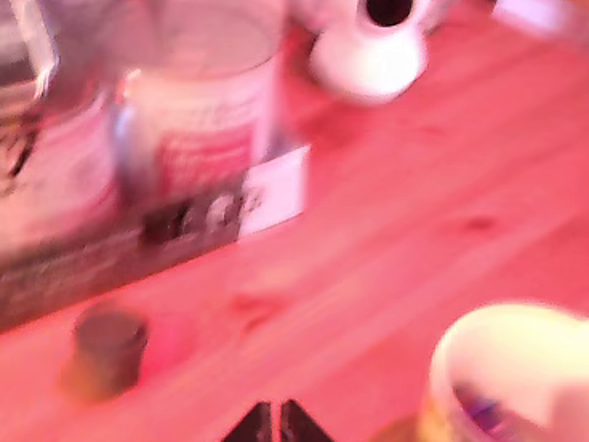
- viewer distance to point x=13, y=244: 13.6 in
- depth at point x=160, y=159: 15.0 in
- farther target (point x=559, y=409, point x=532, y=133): point x=532, y=133
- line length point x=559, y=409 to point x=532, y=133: 11.0 in
